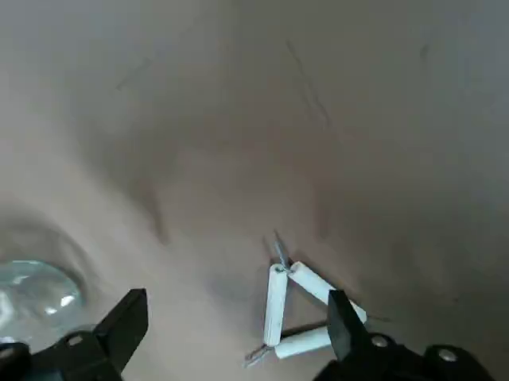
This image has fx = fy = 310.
how far is the alcohol lamp near x=32, y=290 away from the gripper tips
(Unit: cm) Digits only.
13.5

I'm aiming for the clay triangle near x=290, y=313: left or right from here?
right

What is the remaining forward travel for the fingers to reach the clay triangle near x=290, y=313 in cm? Digits only.
3.5

Where is the clay triangle near x=290, y=313 vertically relative to where my hand is pointing, in the wrist camera image in cm? Digits only. Use signs: + is up.
-2.9

